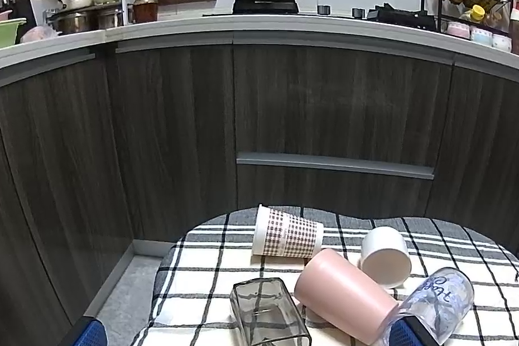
Operator: Ranked by vertical place in the image, with rank 1 nearest the top edge, which of the checked paper cup near 287,231 or the smoky square cup near 270,326 has the lower-numbered rank?
Robot: the checked paper cup
Operator: If a caption for this image read 'the checked paper cup near 287,231 is on the right, the white cup near 386,258 is on the left', would the caption contain an error?
Robot: yes
Operator: One person says the white cup near 386,258 is left of the smoky square cup near 270,326 in the camera view; another says right. Which word did the correct person use: left or right?
Robot: right
Operator: A curtain is lowered over the photo from its top edge. Which of the white cup near 386,258 or the smoky square cup near 270,326 gets covered first?
Robot: the white cup
